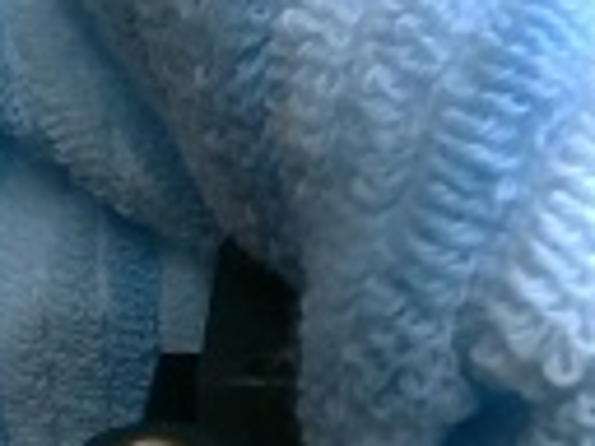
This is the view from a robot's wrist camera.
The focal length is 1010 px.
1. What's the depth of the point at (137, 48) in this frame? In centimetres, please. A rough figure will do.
9
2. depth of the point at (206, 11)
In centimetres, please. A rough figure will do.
8
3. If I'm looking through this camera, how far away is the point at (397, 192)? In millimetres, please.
70
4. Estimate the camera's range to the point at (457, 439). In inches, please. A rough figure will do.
3
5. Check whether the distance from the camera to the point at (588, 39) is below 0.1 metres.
yes
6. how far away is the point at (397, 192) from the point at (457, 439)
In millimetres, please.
18
